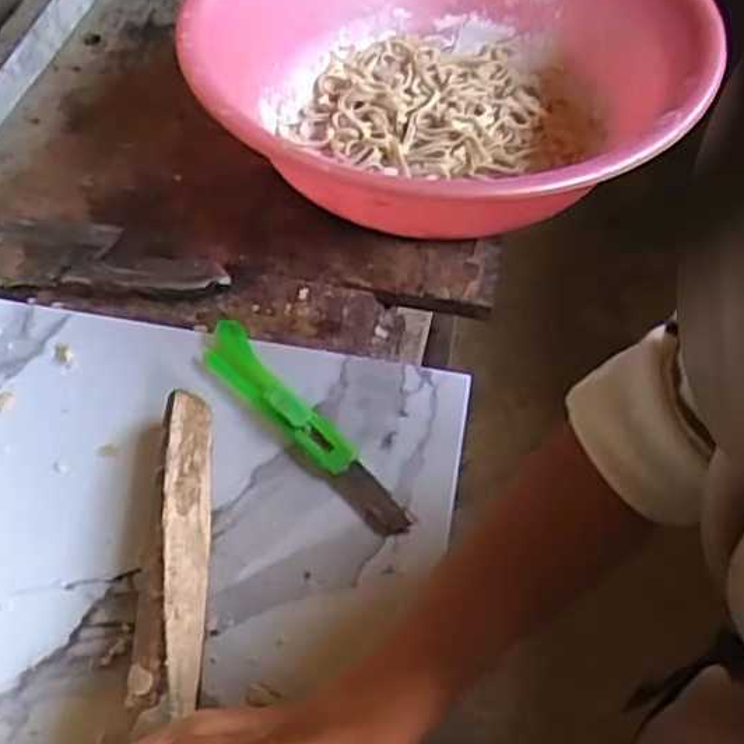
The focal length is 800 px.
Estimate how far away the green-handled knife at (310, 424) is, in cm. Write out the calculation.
Edges: (212, 331), (398, 534)
Physical size across the view ≈ 17.6 cm
Apparent size = √((398 - 212)² + (534 - 331)²) = 275 px
Distance = focal length × physical size / apparent size = 800 × 17.6 / 275 = 51.2 cm
